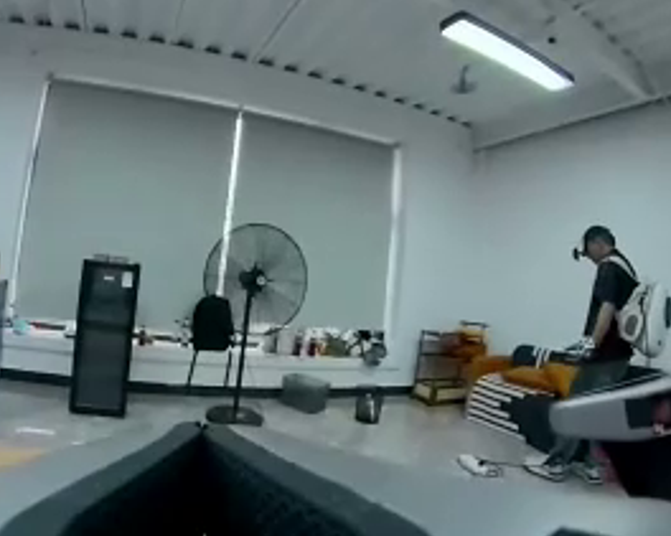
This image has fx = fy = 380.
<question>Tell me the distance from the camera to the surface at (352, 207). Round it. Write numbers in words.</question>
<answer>thirteen feet</answer>
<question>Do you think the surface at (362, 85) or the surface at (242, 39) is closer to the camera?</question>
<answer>the surface at (242, 39)</answer>
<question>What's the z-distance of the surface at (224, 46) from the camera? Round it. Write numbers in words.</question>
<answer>nine feet</answer>
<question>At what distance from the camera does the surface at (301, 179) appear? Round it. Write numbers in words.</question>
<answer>twelve feet</answer>
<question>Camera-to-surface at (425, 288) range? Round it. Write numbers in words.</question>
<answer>fourteen feet</answer>
